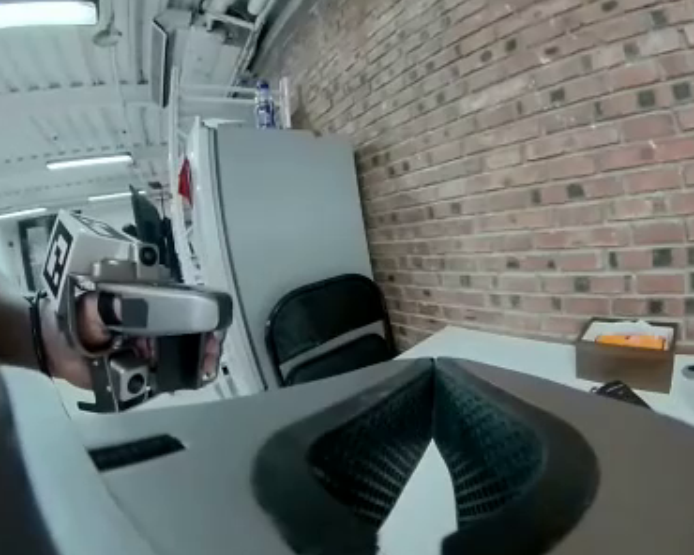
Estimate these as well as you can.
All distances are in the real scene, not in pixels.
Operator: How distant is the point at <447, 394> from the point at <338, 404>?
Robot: The point at <447, 394> lies at a distance from the point at <338, 404> of about 1.8 in.
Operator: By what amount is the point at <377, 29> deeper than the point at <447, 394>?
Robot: Measured from the camera, the point at <377, 29> sits behind the point at <447, 394> by 30.3 in.
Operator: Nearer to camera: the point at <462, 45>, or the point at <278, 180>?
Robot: When the point at <462, 45> and the point at <278, 180> are compared by distance to the camera, the closer is the point at <462, 45>.
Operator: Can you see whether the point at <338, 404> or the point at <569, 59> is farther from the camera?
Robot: Of the point at <338, 404> and the point at <569, 59>, the one sitting further away is the point at <569, 59>.
